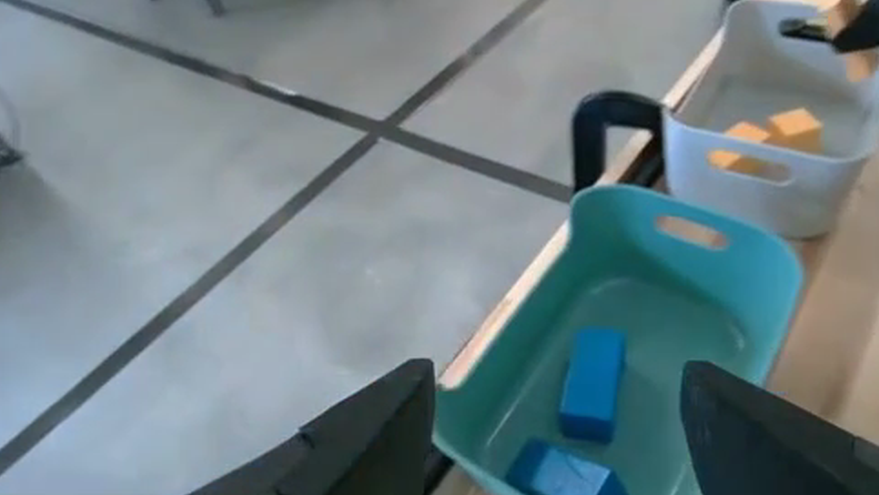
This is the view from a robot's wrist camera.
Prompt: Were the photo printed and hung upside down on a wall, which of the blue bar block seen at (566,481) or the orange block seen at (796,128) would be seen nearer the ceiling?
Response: the blue bar block

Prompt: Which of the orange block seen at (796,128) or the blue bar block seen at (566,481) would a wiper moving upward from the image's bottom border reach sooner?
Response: the blue bar block

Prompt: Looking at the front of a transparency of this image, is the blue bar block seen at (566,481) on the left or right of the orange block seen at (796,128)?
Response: left

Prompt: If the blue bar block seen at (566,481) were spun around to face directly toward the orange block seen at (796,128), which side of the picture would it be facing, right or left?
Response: right

